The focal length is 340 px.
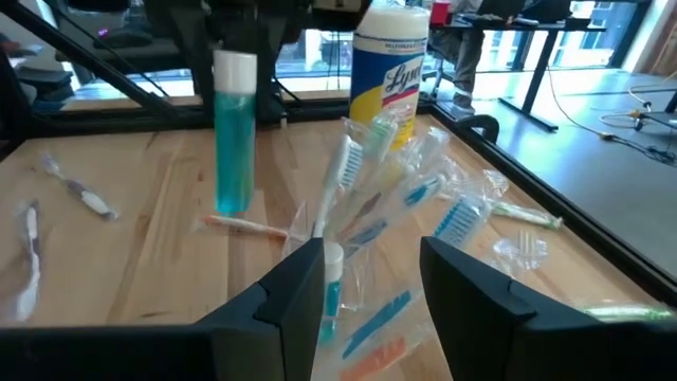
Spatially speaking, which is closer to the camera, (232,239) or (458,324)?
(458,324)

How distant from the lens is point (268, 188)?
471mm

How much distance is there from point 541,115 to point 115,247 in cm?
351.3

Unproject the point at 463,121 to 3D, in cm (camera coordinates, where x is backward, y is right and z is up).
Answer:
(-63.4, 21.9, 12.8)

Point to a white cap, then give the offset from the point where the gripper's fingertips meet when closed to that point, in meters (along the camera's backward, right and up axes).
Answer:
(235, 73), offset (-0.073, -0.069, 0.081)

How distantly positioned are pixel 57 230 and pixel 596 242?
2.013 feet

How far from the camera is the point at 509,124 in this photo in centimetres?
297.1

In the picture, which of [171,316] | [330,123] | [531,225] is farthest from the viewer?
[330,123]

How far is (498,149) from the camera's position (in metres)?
0.570

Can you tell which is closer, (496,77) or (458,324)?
(458,324)

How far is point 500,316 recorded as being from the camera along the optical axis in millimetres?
62

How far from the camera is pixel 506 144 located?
2.639m

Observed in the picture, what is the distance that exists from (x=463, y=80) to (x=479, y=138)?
2.452 metres

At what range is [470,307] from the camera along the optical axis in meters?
0.073

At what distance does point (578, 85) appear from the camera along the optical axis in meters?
3.891

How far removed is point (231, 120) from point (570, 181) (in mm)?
2548

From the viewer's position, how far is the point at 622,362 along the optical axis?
3.9cm

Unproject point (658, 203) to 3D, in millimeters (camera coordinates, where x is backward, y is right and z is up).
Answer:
(-2048, 1888, -82)
